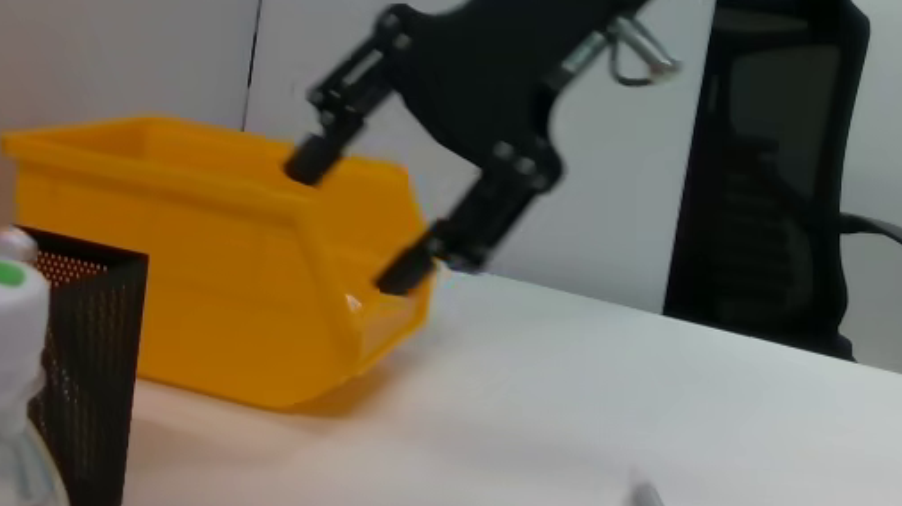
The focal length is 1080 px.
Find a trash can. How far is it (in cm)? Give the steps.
Pixel: (202, 269)
Endpoints: (17, 220), (427, 307)
Apparent size = √((427 - 17)² + (307 - 220)²) = 419 px
True size ≈ 23.4 cm
Depth = focal length × true size / apparent size = 1080 × 23.4 / 419 = 60.3 cm
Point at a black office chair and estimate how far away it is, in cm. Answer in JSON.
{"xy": [790, 179], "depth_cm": 190.1}
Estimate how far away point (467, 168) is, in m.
0.940
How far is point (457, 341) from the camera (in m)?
0.734
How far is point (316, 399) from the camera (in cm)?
60.4
